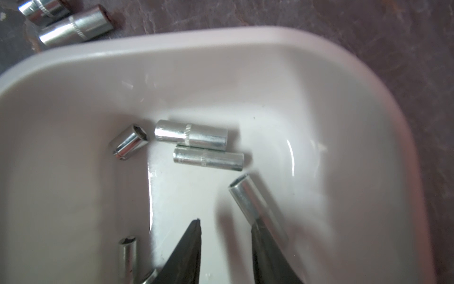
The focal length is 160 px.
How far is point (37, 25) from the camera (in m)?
0.130
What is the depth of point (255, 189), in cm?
11.1
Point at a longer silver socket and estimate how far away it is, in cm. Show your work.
Pixel: (188, 134)
Endpoints: (155, 130), (227, 139)
Span in pixels = √((227 − 155)² + (139 − 130)²) = 73 px
Real span ≈ 5.0 cm
Depth = focal length × real span / span in pixels = 160 × 5.0 / 73 = 11.0 cm
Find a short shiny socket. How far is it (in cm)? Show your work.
Pixel: (131, 139)
Endpoints: (113, 154), (143, 130)
Span in pixels = √((143 − 113)² + (154 − 130)²) = 38 px
Real span ≈ 2.6 cm
Depth = focal length × real span / span in pixels = 160 × 2.6 / 38 = 10.9 cm
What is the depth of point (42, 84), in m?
0.070
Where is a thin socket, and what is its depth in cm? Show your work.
Pixel: (186, 155)
Endpoints: (173, 153), (243, 162)
Span in pixels = √((243 − 173)² + (162 − 153)²) = 71 px
Real span ≈ 4.9 cm
Depth = focal length × real span / span in pixels = 160 × 4.9 / 71 = 11.0 cm
